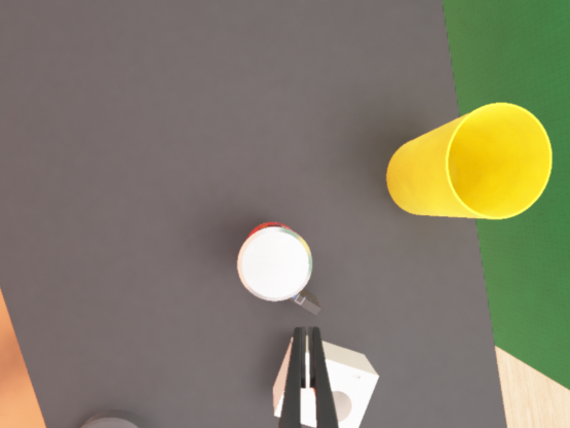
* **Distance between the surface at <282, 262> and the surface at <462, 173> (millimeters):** 267 millimeters
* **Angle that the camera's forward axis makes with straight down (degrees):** 3°
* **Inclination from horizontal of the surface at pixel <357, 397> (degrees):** 1°
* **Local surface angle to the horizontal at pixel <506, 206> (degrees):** 90°
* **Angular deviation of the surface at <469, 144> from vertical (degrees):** 0°
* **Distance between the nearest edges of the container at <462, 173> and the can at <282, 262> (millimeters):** 127 millimeters
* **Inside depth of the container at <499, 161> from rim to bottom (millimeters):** 146 millimeters
